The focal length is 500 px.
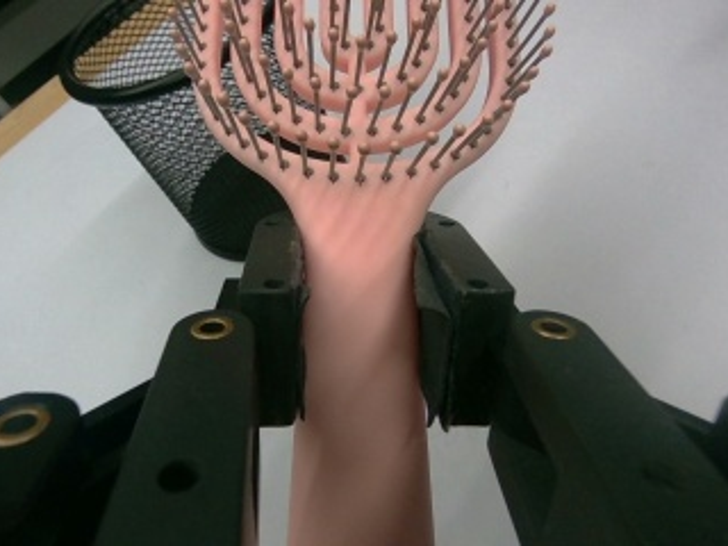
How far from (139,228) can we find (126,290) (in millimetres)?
40

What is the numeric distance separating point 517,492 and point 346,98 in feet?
0.240

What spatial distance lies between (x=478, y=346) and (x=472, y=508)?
100 millimetres

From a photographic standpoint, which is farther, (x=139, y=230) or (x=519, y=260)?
(x=139, y=230)

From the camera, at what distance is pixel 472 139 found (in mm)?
97

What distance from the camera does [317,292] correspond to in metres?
0.092

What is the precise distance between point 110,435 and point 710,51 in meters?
0.286

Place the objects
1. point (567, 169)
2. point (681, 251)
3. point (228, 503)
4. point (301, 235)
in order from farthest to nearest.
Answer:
1. point (567, 169)
2. point (681, 251)
3. point (301, 235)
4. point (228, 503)

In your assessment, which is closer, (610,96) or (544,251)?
(544,251)

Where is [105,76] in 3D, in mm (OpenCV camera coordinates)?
(-100, -77, 183)

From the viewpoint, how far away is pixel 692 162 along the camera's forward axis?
206 millimetres

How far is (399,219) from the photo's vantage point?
92 millimetres

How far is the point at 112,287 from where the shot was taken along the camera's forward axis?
0.782 feet

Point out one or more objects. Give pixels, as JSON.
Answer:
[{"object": "mesh cup", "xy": [183, 146]}]

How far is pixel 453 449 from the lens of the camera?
0.165 meters

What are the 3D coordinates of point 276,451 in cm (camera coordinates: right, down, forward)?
(-3.2, 6.5, 17.6)

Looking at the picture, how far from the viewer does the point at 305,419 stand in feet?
0.295

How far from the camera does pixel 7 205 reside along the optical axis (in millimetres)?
299
